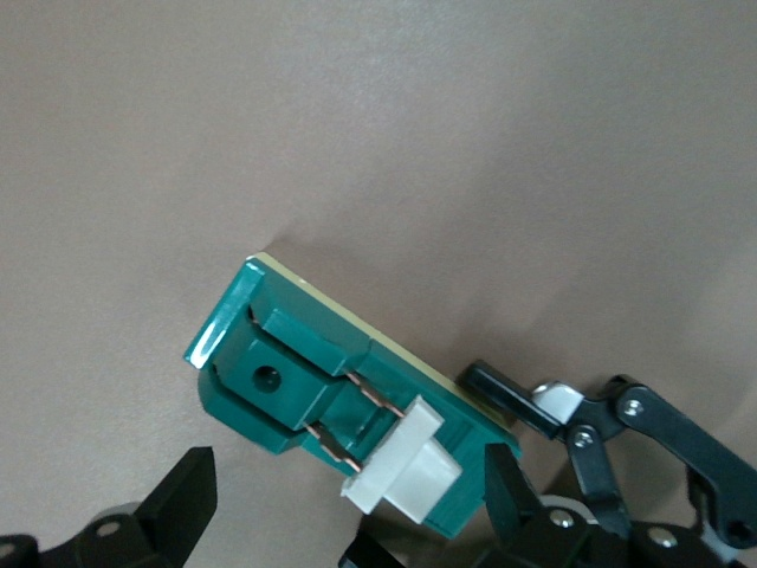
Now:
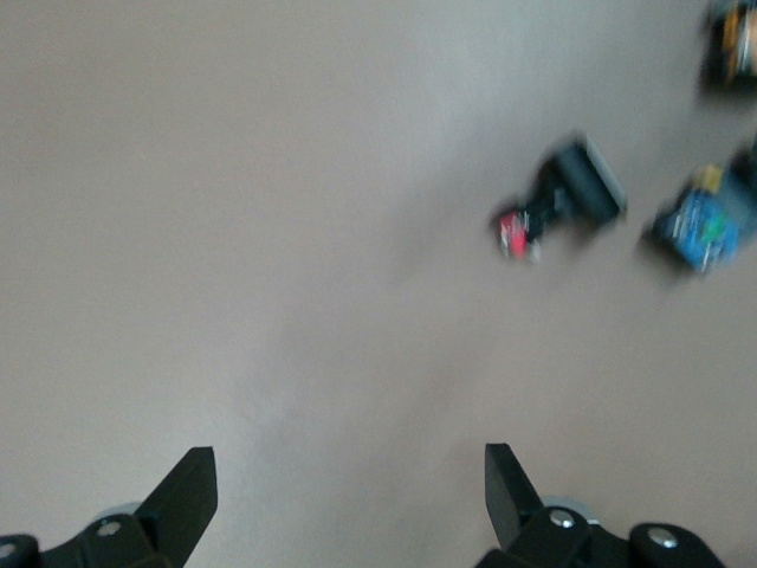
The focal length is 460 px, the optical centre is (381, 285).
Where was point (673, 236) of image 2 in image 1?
out of view
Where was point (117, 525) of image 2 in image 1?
on the gripper
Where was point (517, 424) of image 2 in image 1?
[180, 55]
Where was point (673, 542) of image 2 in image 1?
on the gripper
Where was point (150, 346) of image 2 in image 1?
out of view
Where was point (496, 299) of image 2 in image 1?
out of view
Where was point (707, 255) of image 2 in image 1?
out of view
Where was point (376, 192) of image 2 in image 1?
out of view
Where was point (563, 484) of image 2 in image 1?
[272, 158]
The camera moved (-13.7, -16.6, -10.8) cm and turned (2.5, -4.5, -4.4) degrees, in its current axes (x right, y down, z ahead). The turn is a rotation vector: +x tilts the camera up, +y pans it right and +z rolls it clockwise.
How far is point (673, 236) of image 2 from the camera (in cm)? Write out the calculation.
Match in image 1: out of view, so can't triangulate
Depth: about 23.8 cm
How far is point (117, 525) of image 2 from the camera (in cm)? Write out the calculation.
Match in image 1: it moves with the camera, so can't triangulate
Depth: about 10.4 cm
